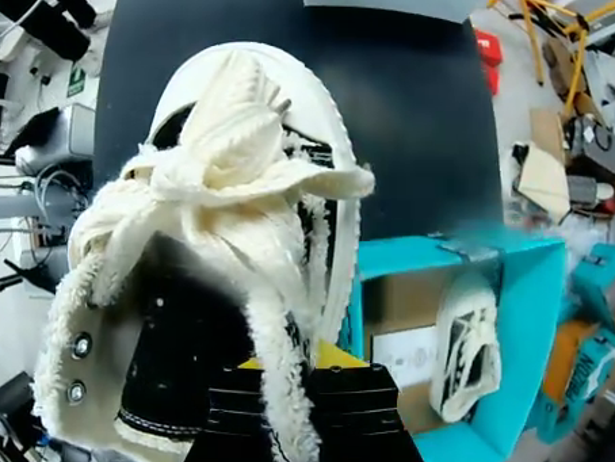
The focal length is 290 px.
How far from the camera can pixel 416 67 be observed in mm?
379

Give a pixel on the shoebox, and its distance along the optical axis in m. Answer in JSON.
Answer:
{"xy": [524, 336], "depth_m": 0.318}

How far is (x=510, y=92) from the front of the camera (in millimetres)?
1071

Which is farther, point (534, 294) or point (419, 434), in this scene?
point (419, 434)

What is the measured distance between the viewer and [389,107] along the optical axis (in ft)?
1.262

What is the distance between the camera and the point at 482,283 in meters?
0.358

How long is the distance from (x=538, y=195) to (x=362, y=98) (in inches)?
43.21

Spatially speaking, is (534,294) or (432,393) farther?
(432,393)

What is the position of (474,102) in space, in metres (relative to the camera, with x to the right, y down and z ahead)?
(0.280, -0.218, 0.387)

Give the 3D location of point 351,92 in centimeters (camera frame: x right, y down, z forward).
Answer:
(6.4, -20.2, 38.1)

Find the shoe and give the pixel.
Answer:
[209,229]

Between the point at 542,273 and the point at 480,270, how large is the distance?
10.6cm

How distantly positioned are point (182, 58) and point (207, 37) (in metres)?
0.054

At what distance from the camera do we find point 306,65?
0.375 m

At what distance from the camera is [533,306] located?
0.308 metres

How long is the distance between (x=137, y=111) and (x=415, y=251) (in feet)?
1.475

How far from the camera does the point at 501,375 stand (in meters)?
0.355

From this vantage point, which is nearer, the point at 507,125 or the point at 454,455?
the point at 454,455

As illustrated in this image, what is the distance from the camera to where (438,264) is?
0.801 ft
